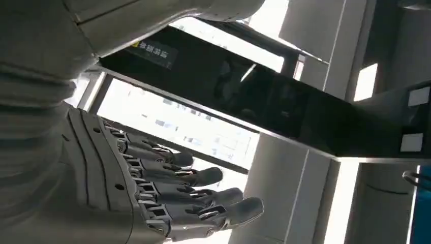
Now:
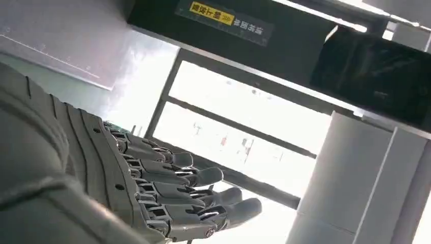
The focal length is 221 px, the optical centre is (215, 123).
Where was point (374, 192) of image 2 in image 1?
[297, 201]
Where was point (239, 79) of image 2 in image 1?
[174, 99]
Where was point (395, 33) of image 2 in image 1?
[304, 64]
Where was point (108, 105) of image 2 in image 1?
out of view
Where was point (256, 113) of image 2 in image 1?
[191, 132]
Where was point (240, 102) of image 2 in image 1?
[175, 121]
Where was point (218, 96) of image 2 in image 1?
[153, 116]
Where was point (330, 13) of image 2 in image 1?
[254, 43]
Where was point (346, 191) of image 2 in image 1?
[274, 203]
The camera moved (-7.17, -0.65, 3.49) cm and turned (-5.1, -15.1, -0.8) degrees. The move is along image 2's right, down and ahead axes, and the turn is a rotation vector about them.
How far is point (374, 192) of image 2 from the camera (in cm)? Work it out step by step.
Same point in image 1: (297, 201)
Lens distortion: small
With the camera's turn undone = (297, 201) rotated by (5.1, 15.1, 0.8) degrees = (367, 191)
Shift in x = 367 − 374 = -7 px, too small to triangulate
Depth by eye ≈ 233.1 cm
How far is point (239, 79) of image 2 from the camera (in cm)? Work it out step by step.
Same point in image 1: (174, 99)
Lens distortion: small
With the camera's turn undone = (174, 99) rotated by (5.1, 15.1, 0.8) degrees = (233, 79)
Shift in x = 233 − 239 = -6 px, too small to triangulate
Depth by eye ≈ 266.1 cm
